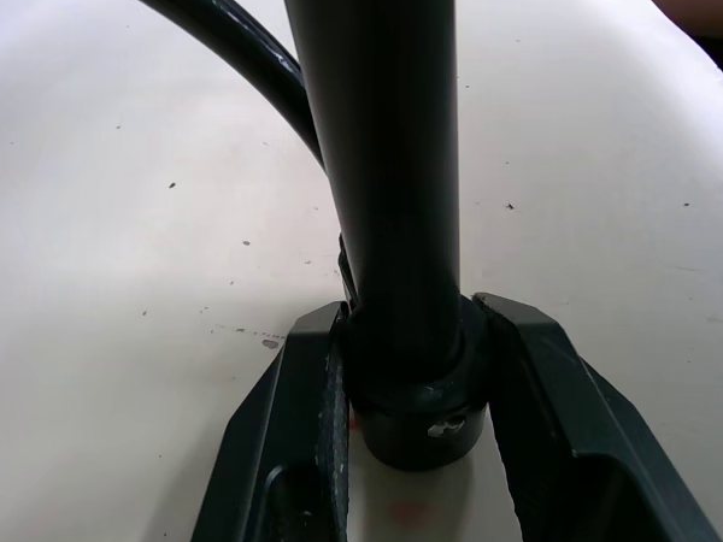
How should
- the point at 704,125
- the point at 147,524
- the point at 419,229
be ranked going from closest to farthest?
1. the point at 419,229
2. the point at 147,524
3. the point at 704,125

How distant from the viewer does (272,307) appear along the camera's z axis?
0.12 meters

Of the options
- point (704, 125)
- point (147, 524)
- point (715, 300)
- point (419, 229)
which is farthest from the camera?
point (704, 125)

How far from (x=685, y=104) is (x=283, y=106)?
0.563 feet

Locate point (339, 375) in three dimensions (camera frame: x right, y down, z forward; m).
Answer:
(-0.003, 0.016, 0.074)

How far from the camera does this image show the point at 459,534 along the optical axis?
87mm

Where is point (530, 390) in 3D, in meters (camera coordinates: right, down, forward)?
(0.023, 0.016, 0.065)

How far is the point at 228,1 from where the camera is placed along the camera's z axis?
0.227 ft

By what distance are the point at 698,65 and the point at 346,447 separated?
8.08 inches

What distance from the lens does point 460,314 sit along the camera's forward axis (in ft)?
0.26

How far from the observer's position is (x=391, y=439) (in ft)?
0.28

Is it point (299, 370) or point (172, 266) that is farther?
point (172, 266)

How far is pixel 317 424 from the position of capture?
0.06m

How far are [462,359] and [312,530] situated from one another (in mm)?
34

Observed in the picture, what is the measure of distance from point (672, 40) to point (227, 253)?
0.698ft

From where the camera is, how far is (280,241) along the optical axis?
0.443ft

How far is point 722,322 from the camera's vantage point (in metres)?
0.12

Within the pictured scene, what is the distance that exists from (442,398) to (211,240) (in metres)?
0.09

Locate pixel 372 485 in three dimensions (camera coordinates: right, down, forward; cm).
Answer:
(0.2, 4.2, 9.2)

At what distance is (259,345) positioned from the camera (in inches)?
4.48

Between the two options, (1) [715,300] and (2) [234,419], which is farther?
(1) [715,300]

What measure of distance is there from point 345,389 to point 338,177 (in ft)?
0.12
